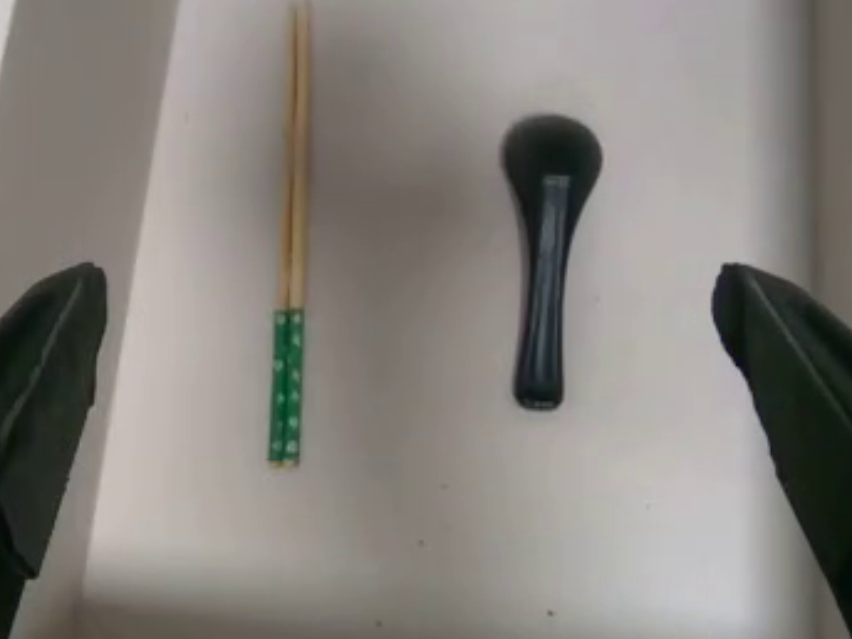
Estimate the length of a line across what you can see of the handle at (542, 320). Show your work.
Actual span ≈ 10.8 cm
Endpoints: (538, 407), (549, 177)
Span in pixels = sqrt((549 - 538)^2 + (407 - 177)^2) = 230 px
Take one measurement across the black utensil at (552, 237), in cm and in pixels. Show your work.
Actual span ≈ 13.8 cm
Endpoints: (552, 117), (552, 407)
Span in pixels = 407 - 117 = 290 px
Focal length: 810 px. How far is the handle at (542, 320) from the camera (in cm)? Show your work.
Distance from the camera = focal length * actual span / span in pixels = 810 * 10.8 / 230 = 38.0 cm
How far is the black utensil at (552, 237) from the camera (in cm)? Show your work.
Distance from the camera = focal length * actual span / span in pixels = 810 * 13.8 / 290 = 38.5 cm
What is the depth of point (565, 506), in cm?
37.7
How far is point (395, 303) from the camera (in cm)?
39.8
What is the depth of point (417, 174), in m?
0.407
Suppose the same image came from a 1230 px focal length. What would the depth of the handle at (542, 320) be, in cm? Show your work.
Distance from the camera = focal length * actual span / span in pixels = 1230 * 10.8 / 230 = 57.8 cm
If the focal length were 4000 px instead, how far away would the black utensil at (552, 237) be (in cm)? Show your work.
Distance from the camera = focal length * actual span / span in pixels = 4000 * 13.8 / 290 = 190.3 cm
